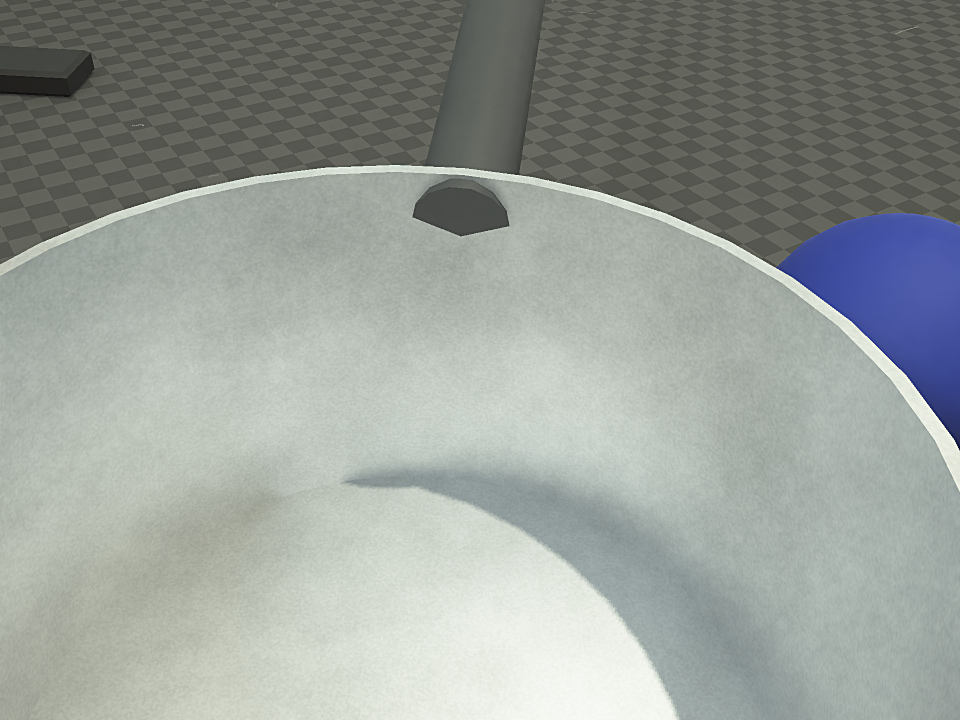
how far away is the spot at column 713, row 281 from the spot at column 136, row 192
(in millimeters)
Close to 266 mm.
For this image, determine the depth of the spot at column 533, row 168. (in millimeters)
Roughly 398 mm.
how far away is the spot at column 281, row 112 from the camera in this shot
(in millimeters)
Roughly 431 mm from the viewpoint.
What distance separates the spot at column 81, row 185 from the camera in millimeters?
Roughly 375 mm from the viewpoint.
